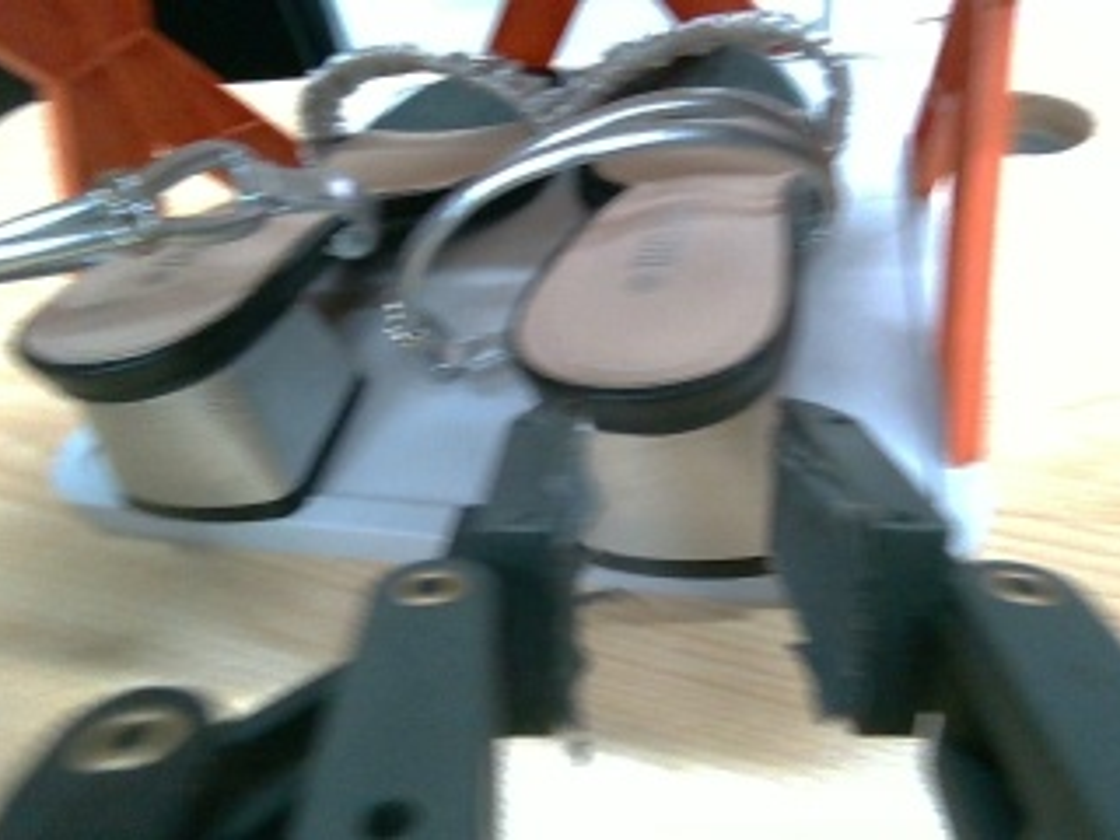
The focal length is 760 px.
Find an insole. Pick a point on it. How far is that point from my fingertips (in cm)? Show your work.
Where the fingertips would meet: pixel (670, 462), depth ≈ 11.2 cm
Insole: pixel (656, 306), depth ≈ 14.0 cm
Forward = object depth − fingertip depth = 14.0 − 11.2 = 2.8 cm
Right of the fingertips ≈ 0.0 cm
Down from the fingertips ≈ -2.7 cm
Distance = √(forward² + right² + down²) = √(2.8² + 0.0² + (-2.7)²) = 3.9 cm
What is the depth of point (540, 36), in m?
0.34
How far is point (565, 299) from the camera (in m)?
0.14
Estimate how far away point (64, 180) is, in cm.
20.8
